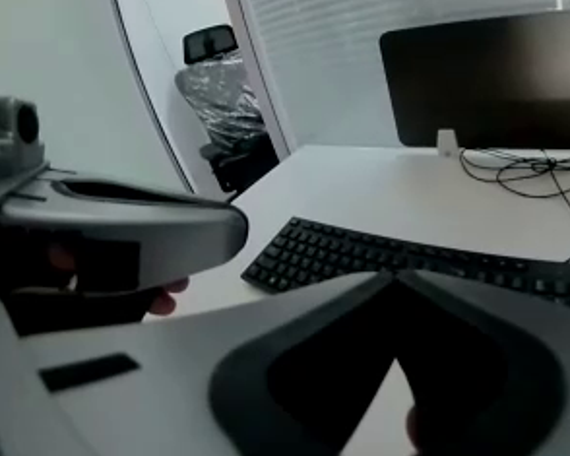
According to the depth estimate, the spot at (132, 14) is 129.5 cm from the camera.
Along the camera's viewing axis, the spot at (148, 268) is 12.5 cm out.
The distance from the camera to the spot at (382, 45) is 42.5 cm.
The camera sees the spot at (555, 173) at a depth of 32.9 cm.
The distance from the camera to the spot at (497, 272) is 26.7 cm.
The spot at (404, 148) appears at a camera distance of 57.6 cm.
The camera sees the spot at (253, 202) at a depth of 63.4 cm.
